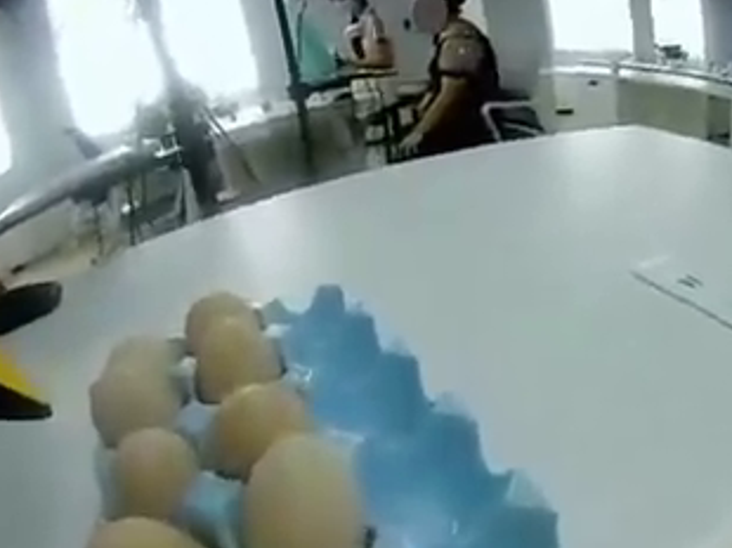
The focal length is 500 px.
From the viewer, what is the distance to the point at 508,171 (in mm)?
624

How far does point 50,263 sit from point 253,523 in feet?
13.961

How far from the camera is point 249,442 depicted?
0.515 feet

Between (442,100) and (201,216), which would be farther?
(442,100)

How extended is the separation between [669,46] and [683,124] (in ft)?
9.124

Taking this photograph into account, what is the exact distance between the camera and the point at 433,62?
6.934ft

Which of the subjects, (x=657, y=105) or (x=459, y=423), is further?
(x=657, y=105)

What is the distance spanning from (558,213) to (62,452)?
0.455 m

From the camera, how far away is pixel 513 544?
13.0 cm

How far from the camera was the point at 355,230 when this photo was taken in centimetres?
48.8

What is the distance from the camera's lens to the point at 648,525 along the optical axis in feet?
0.486

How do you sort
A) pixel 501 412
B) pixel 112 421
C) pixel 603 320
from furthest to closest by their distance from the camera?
1. pixel 603 320
2. pixel 501 412
3. pixel 112 421

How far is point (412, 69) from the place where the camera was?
428.4 cm

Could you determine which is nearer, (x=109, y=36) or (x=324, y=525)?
(x=324, y=525)

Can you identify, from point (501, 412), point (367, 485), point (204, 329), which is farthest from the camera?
point (204, 329)

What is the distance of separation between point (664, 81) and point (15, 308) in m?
3.491

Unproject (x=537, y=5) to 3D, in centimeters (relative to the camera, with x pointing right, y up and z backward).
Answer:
(150.4, 248.5, -384.0)

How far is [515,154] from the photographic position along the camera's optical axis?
27.85 inches

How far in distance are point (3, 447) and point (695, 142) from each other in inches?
41.30

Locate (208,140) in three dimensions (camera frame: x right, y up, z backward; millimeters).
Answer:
(-262, 236, -804)

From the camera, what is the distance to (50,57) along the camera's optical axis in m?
3.314

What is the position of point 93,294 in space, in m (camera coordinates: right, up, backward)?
(-0.292, -0.010, -0.481)

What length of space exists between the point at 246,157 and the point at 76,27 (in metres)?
2.858
